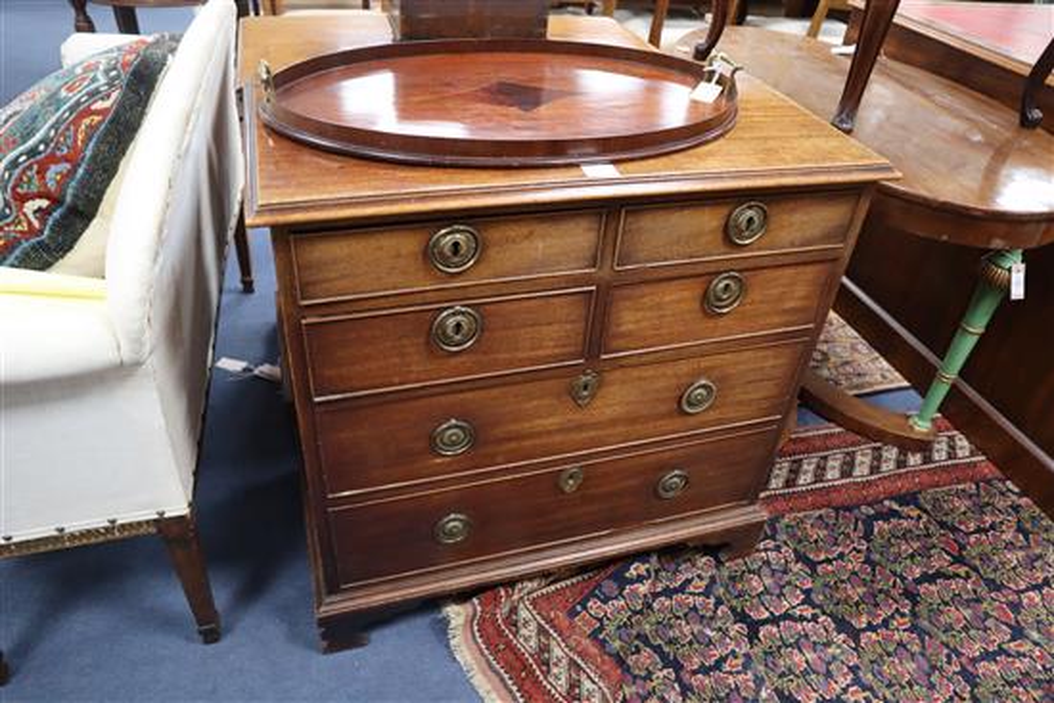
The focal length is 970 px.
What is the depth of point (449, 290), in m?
1.21
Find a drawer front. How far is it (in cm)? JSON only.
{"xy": [547, 416], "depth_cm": 140.6}
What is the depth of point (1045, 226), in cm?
151.6
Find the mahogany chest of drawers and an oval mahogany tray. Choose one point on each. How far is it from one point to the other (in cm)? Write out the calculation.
Mahogany chest of drawers: at (541, 345), depth: about 131.7 cm
Oval mahogany tray: at (495, 102), depth: about 133.8 cm
Offset across the image: about 34.0 cm
Depth offset = 133.8 - 131.7 = 2.1 cm
Distance = sqrt(offset across the image^2 + depth offset^2) = sqrt(34.0^2 + 2.1^2) = 34.1 cm
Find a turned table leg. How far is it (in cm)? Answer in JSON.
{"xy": [968, 330], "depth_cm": 176.5}
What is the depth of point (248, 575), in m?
1.71
